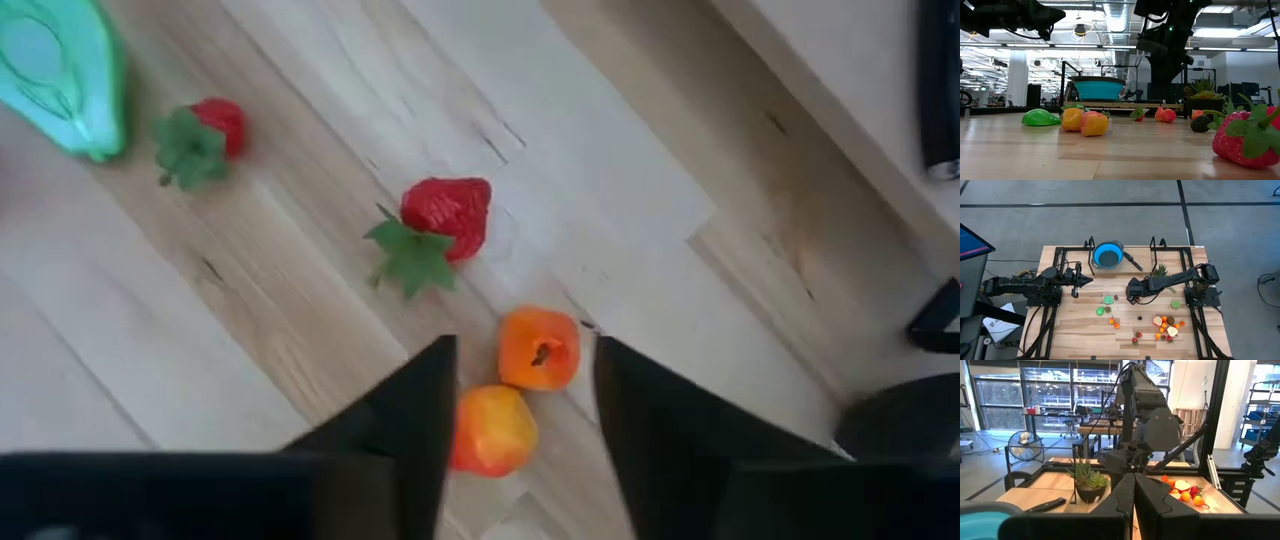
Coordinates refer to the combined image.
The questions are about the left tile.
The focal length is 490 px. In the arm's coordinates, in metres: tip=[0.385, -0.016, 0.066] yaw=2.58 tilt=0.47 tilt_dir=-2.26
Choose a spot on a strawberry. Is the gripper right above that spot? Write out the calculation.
Strawberry: pixel (445, 212)
Going straight down, the gripper lands at: (499, 346)
Offset right in the picture ≈ -0.020 m
Offset up in the picture ≈ 0.044 m
Picture right, in the arm's axes = (cos(yaw), sin(yaw)) = (cos(2.58), sin(2.58)) = (-0.846, 0.533)
Picture up, in the arm's axes = (-sin(yaw), cos(yaw)) = (-0.533, -0.846)
Move = offset right · picture right + offset up · picture up = -0.020 · (-0.846, 0.533) + 0.044 · (-0.533, -0.846) = (-0.007, -0.048) m
Goal = tip + move = (0.385, -0.016) + (-0.007, -0.048) = (0.378, -0.064) m
Distance to move = √((-0.007)² + (-0.048)²) = 0.049 m
Lined up (within 0.02 m)? 0.049 ≥ 0.02, so no
